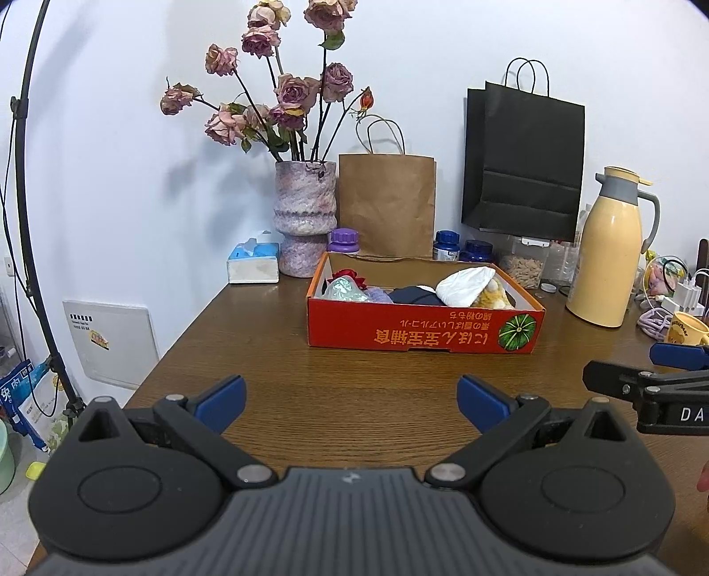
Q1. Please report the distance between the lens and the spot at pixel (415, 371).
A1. About 39.1 cm

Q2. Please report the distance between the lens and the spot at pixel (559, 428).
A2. About 7.8 cm

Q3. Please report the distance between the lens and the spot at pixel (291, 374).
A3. About 37.6 cm

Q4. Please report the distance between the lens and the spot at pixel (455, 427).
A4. About 29.9 cm

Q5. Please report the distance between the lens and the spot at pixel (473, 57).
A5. About 58.7 cm

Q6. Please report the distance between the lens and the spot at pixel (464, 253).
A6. About 73.0 cm

